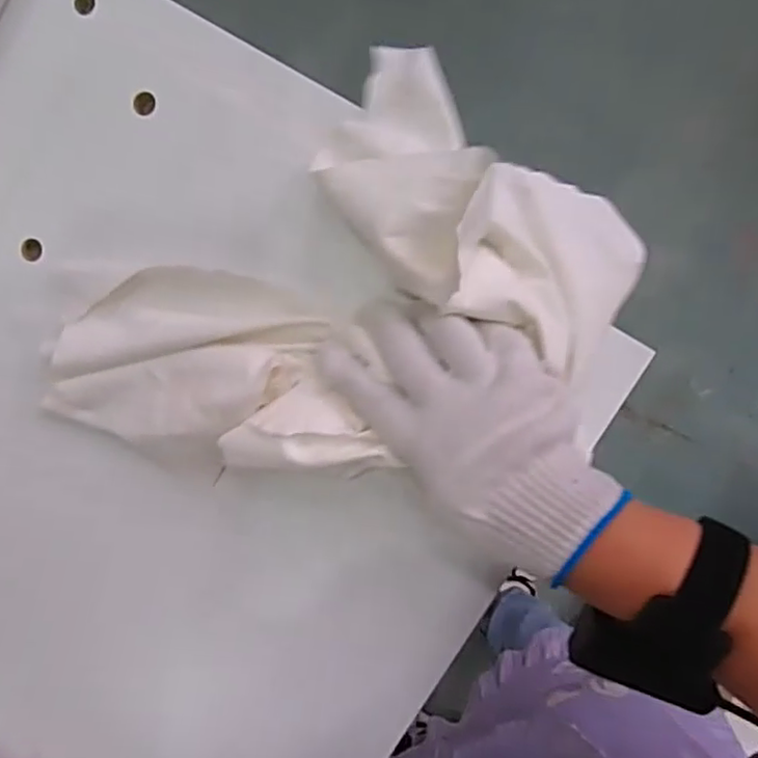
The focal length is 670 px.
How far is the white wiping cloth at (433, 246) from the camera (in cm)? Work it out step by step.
Edge pixels: (42, 404), (435, 54)
Physical size ≈ 29.9 cm
Size in the image = √((435 - 42)² + (404 - 54)²) = 526 px
Distance = focal length × physical size / size in the image = 670 × 29.9 / 526 = 38.1 cm
